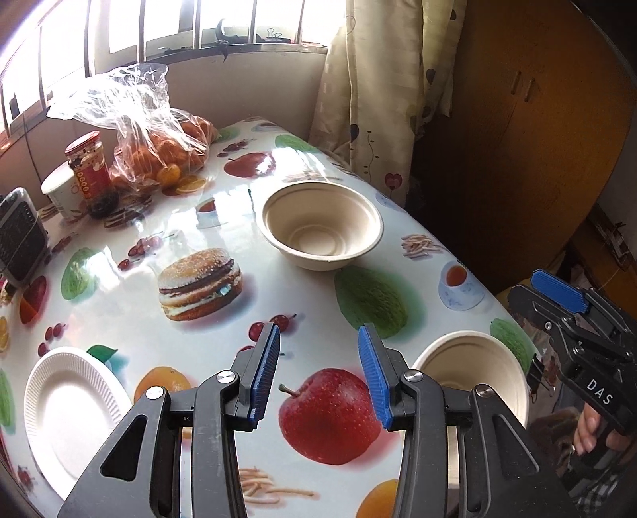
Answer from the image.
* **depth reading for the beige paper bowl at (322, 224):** 0.30 meters.
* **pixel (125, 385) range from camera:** 0.15 meters.
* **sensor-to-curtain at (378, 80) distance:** 0.39 meters.
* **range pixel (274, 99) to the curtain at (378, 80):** 0.31 meters.
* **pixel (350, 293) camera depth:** 0.25 meters.
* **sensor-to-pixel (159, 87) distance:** 0.29 meters.
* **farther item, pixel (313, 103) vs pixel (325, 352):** Pixel (313, 103).
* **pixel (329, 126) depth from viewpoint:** 0.64 meters.
